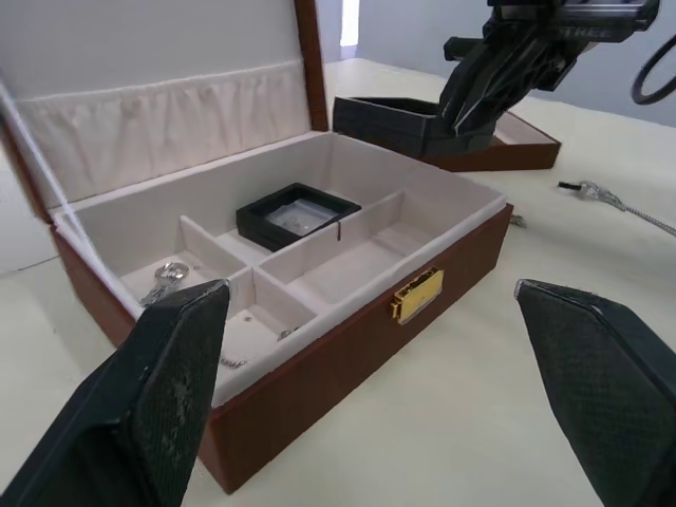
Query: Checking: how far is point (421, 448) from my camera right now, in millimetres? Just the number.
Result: 185
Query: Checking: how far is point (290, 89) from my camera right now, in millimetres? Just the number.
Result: 345
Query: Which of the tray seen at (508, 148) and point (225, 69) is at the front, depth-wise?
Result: point (225, 69)
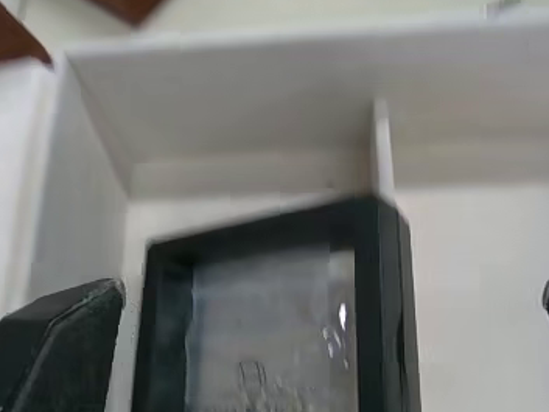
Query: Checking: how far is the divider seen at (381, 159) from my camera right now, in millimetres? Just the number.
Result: 162
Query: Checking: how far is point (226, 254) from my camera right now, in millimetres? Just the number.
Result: 164
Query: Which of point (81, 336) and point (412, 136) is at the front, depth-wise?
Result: point (81, 336)
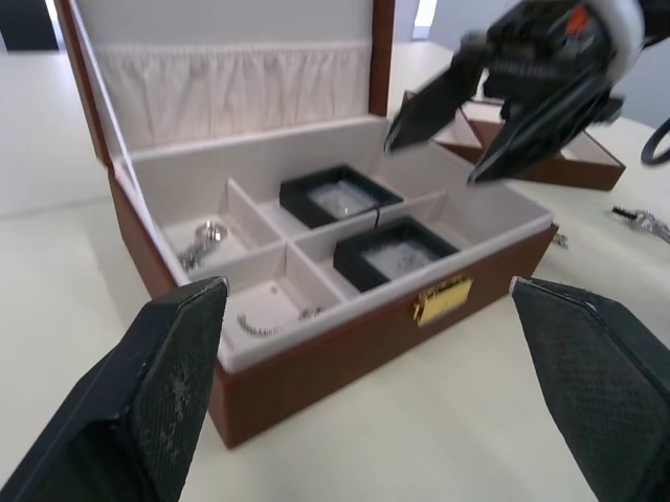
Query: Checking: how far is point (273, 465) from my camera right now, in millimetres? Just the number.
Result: 175
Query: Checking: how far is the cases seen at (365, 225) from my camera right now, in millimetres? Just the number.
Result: 283
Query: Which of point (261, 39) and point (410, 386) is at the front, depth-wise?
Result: point (410, 386)
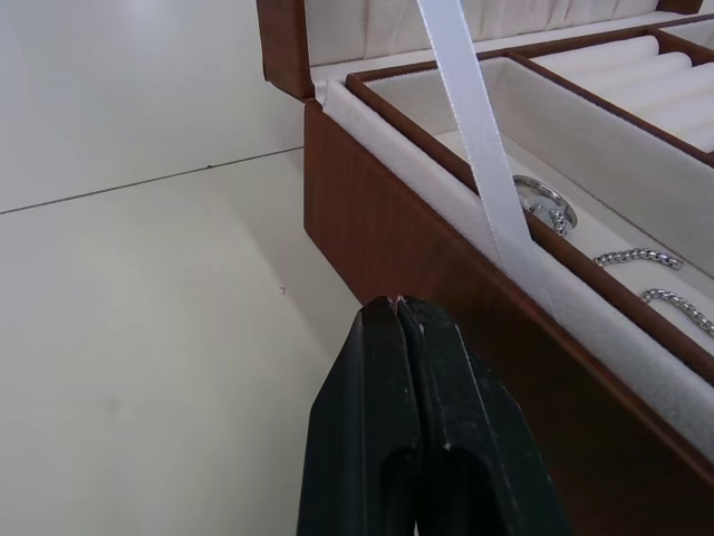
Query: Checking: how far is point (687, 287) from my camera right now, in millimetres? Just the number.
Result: 112
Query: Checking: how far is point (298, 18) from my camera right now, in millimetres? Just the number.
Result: 121
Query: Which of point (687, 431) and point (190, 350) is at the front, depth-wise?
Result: point (687, 431)
